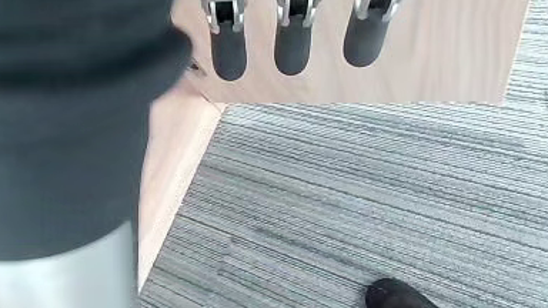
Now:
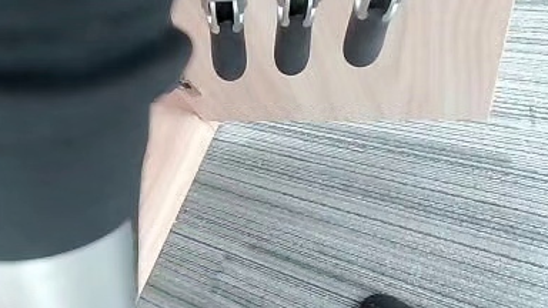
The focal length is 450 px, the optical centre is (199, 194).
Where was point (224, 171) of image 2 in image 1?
[231, 154]
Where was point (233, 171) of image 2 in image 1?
[239, 154]
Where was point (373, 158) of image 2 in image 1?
[382, 142]
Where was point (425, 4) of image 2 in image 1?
out of view
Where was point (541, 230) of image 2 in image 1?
out of view
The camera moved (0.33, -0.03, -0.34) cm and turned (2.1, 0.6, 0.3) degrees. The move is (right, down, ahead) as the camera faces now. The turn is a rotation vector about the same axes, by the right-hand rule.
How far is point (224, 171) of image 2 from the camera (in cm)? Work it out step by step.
Same point in image 1: (231, 154)
Lens distortion: small
Without the rotation = (231, 154) rotated by (-2.1, -0.6, -0.3) degrees = (226, 170)
Parallax in x = 226 − 224 = 2 px, too small to triangulate
Depth by eye ≈ 73.8 cm
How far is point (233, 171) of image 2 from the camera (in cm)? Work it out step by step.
Same point in image 1: (239, 154)
Lens distortion: small
Without the rotation = (239, 154) rotated by (-2.1, -0.6, -0.3) degrees = (234, 170)
Parallax in x = 234 − 233 = 1 px, too small to triangulate
Depth by eye ≈ 73.1 cm
